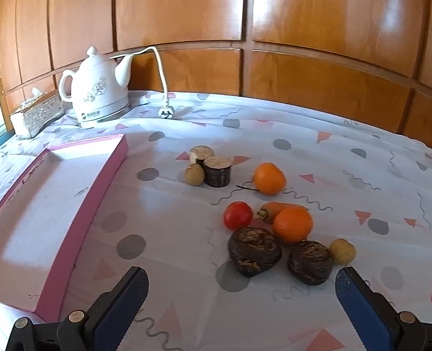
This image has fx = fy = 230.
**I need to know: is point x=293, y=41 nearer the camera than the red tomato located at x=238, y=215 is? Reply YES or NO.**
NO

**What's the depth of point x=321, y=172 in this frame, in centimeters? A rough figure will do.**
Depth: 31 cm.

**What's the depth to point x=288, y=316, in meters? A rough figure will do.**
I'd estimate 0.14 m.

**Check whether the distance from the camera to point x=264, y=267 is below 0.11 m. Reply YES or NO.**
NO

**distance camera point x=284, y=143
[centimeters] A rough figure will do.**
Maybe 36 cm.

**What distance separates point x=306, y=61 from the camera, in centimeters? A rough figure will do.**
Roughly 41 cm from the viewpoint.

